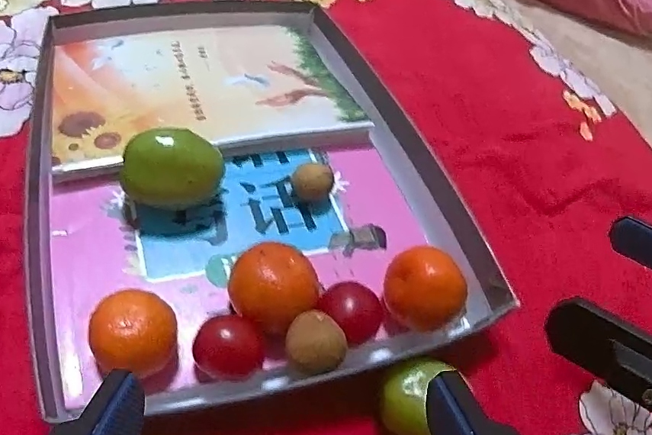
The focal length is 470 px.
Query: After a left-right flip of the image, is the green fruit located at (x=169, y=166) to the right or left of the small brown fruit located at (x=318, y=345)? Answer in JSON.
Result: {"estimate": "right"}
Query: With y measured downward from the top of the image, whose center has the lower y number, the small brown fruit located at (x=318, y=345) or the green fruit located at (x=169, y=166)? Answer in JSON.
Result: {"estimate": "the green fruit"}
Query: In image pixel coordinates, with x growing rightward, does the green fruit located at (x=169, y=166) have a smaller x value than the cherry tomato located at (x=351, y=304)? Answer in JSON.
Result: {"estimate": "yes"}
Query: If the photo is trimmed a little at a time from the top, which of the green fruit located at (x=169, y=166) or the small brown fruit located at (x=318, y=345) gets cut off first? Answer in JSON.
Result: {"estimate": "the green fruit"}
